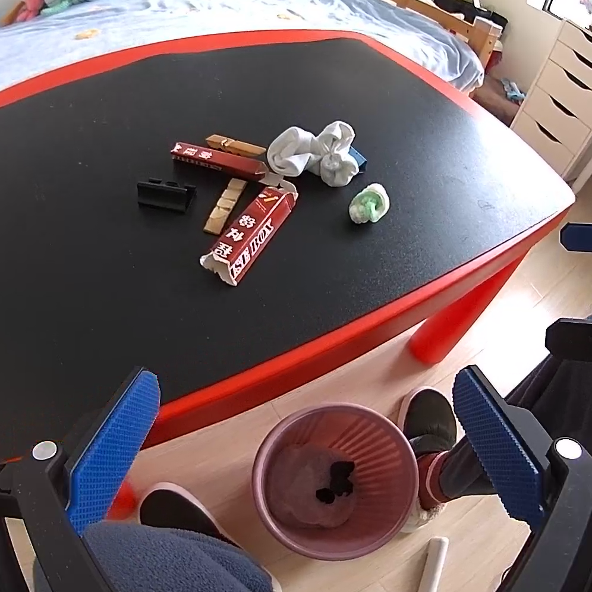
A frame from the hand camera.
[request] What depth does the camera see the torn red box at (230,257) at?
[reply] 22 cm.
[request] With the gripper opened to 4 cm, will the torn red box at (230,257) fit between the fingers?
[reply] Yes.
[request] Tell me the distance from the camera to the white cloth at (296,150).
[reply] 27 cm.
